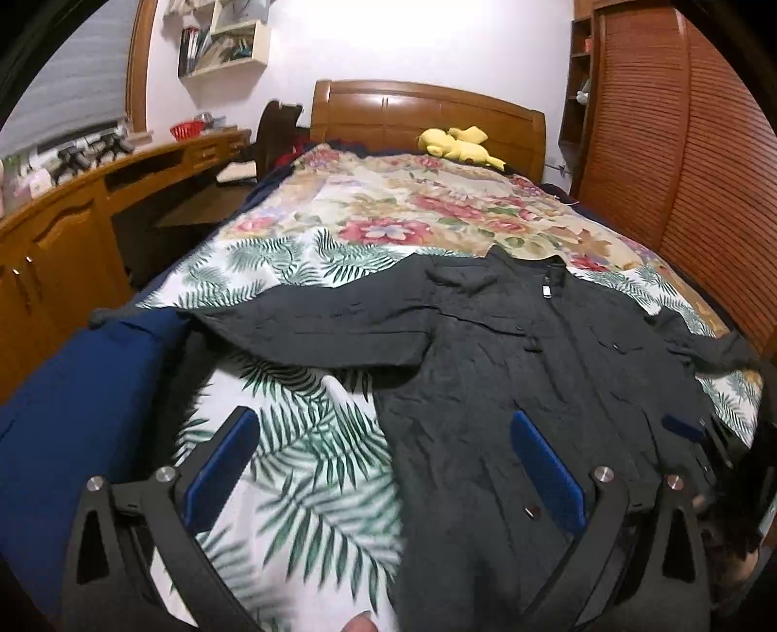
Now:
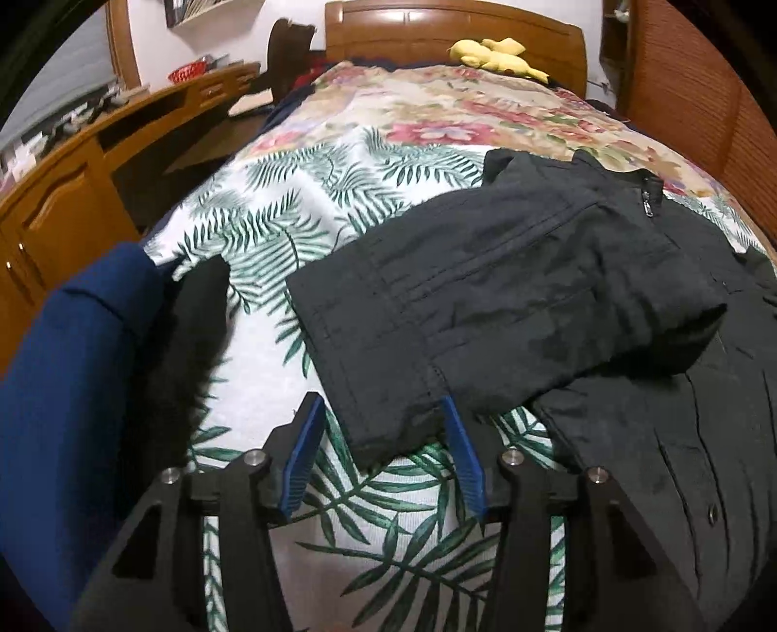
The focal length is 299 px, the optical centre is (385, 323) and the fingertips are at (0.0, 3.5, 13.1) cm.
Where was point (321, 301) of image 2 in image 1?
[269, 358]
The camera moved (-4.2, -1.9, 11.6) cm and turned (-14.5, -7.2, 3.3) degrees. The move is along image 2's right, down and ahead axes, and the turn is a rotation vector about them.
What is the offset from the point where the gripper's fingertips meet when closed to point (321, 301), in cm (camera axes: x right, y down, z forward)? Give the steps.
In image 1: (269, 358)
Lens distortion: too large to triangulate
Estimated depth ≈ 15.0 cm
Right of the camera = (x − centre x) × depth / focal length = (321 − 385) × 15.0 / 299 = -3.2 cm
Down from the camera = (y − centre y) × depth / focal length = (301 − 323) × 15.0 / 299 = -1.1 cm
From the fingertips = (right, down, depth) − fingertips = (-3.2, -1.1, 15.0) − (0.0, 3.5, 13.1) = (-3.2, -4.6, 1.9) cm
Would the fingertips close on that exact spot? no
